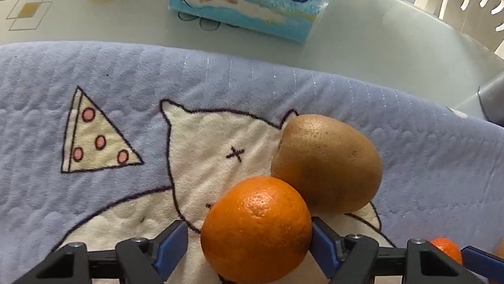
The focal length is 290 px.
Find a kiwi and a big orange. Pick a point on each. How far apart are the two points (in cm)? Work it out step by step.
Kiwi: pixel (327, 161), depth ≈ 14.6 cm
Big orange: pixel (257, 232), depth ≈ 11.5 cm
Gap across the image ≈ 4.8 cm
Depth gap = 14.6 - 11.5 = 3.1 cm
Distance = √(gap across the image² + depth gap²) = √(4.8² + 3.1²) = 5.7 cm
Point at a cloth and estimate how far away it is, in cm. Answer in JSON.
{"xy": [30, 178], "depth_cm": 14.4}
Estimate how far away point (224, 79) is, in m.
0.185
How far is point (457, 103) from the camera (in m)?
0.288
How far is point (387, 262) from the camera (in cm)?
8.6
